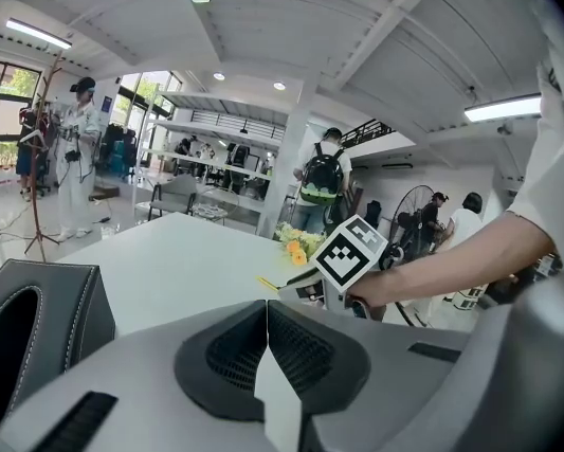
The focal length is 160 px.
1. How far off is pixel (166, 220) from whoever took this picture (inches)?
Roughly 18.2 inches from the viewpoint.
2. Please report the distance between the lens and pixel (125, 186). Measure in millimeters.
Estimated at 2396 millimeters.
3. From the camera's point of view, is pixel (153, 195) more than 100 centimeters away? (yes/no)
yes
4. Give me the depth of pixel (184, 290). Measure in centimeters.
It's about 24.3 centimeters away.
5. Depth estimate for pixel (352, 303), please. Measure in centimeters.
22.1 centimeters from the camera.
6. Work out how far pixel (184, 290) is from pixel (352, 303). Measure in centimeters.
Close to 28.0 centimeters.
